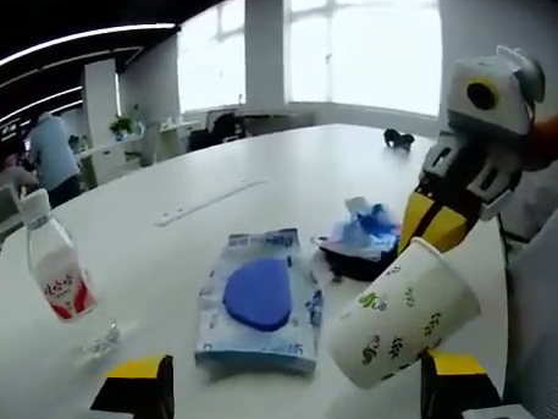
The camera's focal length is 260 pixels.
Estimate how far from the lens the surface at (307, 397) is. [cm]
Answer: 17 cm
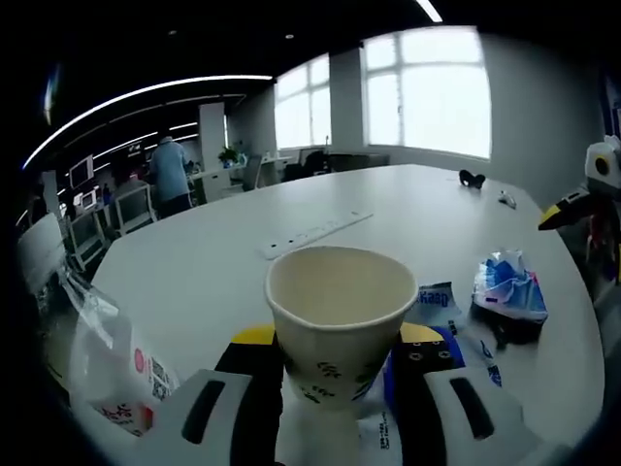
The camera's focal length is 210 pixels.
Estimate how far from the lens the surface at (194, 233) is. [cm]
Answer: 45 cm
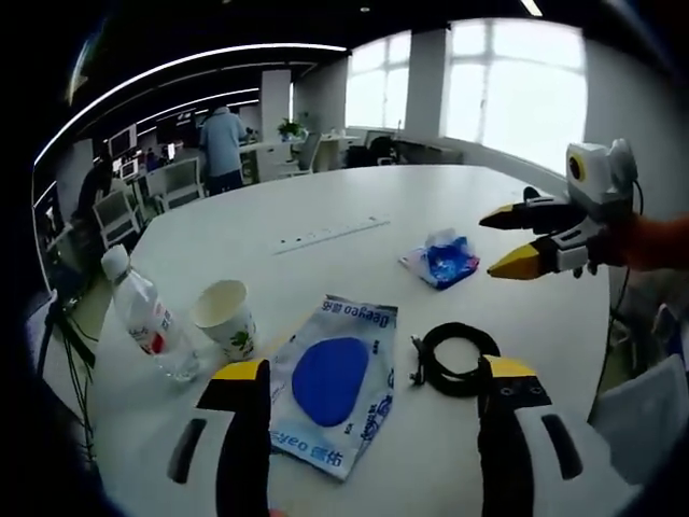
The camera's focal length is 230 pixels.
Estimate how far from the lens the surface at (301, 233) is. [cm]
Answer: 50 cm
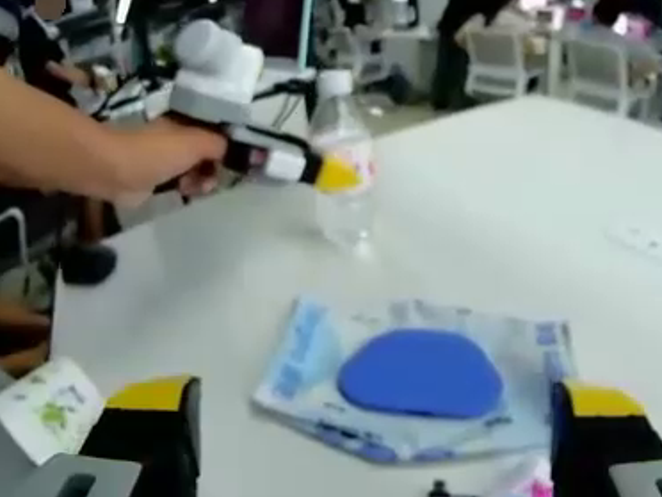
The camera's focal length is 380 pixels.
Estimate how far from the lens the surface at (570, 364) is. [cm]
Answer: 21 cm
